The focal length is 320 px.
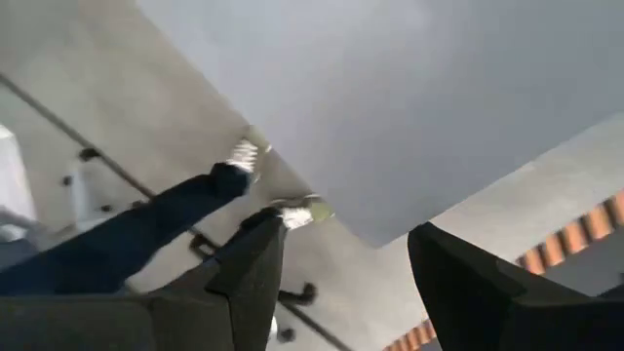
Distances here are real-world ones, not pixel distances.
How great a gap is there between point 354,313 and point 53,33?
170.3 centimetres

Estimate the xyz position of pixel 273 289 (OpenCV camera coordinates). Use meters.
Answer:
(-0.012, 0.033, 0.092)

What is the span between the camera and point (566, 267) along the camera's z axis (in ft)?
2.618

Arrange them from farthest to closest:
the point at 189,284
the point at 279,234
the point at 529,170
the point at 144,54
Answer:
the point at 144,54 > the point at 529,170 > the point at 279,234 > the point at 189,284

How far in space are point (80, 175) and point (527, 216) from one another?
2000 mm

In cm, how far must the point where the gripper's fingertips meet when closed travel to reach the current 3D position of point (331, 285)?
126.5

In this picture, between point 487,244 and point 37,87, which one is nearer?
point 487,244

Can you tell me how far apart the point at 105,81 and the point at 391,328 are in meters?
1.533

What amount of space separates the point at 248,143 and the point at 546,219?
2.954 feet

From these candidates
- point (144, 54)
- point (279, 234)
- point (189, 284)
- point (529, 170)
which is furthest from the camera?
point (144, 54)

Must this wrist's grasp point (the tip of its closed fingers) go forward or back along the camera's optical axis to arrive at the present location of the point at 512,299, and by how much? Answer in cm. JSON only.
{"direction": "back", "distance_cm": 5.1}

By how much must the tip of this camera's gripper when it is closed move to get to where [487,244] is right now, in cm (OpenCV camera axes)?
(48.0, 17.7, 79.7)

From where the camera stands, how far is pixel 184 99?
1149mm

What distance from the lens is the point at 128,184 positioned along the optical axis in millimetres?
1532

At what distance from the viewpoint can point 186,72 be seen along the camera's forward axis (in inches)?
42.84

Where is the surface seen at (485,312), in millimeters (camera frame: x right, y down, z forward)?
(35, 28, 65)

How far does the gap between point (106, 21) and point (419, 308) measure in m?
1.547

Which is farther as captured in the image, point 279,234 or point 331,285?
point 331,285

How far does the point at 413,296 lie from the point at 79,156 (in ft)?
5.603

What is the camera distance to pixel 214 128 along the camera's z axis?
114.8 cm

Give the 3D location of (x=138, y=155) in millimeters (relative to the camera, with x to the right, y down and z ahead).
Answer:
(-801, -94, 1422)

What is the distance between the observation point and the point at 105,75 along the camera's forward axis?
4.172ft

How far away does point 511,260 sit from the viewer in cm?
89.6

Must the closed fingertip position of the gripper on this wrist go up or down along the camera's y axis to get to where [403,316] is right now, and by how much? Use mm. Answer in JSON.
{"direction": "down", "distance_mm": 516}

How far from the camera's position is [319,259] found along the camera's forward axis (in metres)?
1.262

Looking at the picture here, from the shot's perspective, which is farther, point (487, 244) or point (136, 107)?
point (136, 107)

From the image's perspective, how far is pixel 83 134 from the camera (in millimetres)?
1546
